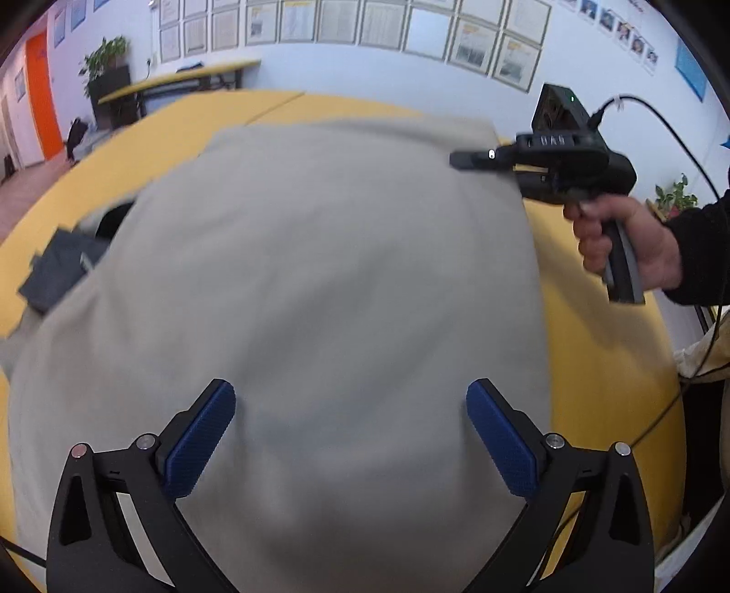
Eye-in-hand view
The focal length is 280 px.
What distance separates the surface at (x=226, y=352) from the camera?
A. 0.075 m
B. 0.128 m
B. 0.128 m
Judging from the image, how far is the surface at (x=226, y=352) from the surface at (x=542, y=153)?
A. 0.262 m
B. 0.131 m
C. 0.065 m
A. 0.262 m
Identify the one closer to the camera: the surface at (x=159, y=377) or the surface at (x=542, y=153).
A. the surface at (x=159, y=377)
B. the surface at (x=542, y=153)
A. the surface at (x=159, y=377)
